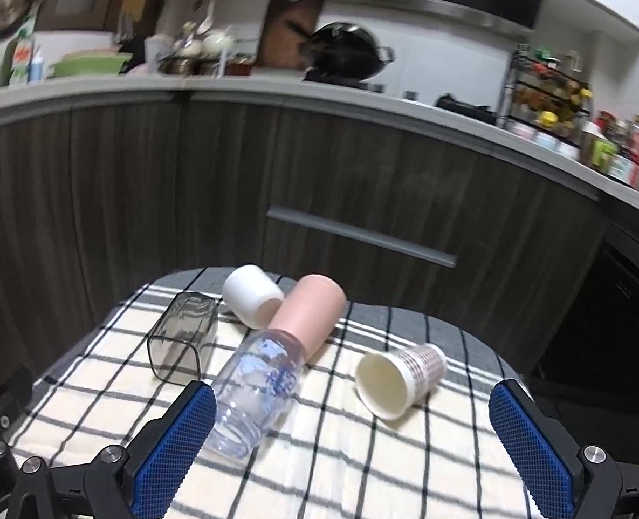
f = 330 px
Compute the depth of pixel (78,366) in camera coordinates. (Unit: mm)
294 millimetres, roughly.
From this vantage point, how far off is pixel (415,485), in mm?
It's about 243 millimetres away.
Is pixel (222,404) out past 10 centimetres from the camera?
yep
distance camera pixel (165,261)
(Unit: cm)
Somewhere near 116.3 centimetres.
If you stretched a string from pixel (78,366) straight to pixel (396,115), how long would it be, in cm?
It comes to 84.4 centimetres.
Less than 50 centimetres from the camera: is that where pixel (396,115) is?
nope
